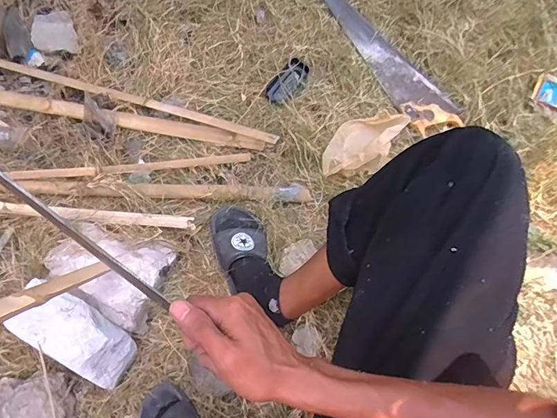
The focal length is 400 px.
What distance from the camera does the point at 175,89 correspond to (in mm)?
855

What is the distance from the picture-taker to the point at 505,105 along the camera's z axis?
898 mm

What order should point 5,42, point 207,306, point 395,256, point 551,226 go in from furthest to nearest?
point 5,42
point 551,226
point 395,256
point 207,306

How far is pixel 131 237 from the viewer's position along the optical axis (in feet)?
2.27

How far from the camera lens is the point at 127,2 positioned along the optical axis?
0.87 metres

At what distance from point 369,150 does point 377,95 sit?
0.18 meters

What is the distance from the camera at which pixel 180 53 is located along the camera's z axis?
2.844ft

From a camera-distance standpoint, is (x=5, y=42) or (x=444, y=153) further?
(x=5, y=42)

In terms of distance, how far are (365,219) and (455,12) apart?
0.70 metres

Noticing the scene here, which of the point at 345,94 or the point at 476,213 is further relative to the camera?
the point at 345,94

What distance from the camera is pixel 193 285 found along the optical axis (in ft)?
2.40

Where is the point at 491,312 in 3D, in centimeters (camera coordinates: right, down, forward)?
(21.6, 10.7, 43.8)

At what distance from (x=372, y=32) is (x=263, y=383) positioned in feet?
2.96

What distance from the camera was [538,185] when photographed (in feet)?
2.62

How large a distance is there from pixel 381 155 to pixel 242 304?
0.53 metres

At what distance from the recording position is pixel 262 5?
3.039 feet

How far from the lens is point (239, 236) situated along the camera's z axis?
0.75 m

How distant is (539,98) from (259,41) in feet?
2.06

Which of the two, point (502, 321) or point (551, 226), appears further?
point (551, 226)

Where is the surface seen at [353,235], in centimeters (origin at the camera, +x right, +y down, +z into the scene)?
(9.9, 3.6, 55.7)

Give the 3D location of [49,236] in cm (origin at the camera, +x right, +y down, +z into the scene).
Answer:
(-40.9, 4.9, 66.3)

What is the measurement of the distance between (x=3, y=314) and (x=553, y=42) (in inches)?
47.70

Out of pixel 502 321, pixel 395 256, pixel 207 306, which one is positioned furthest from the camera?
pixel 395 256
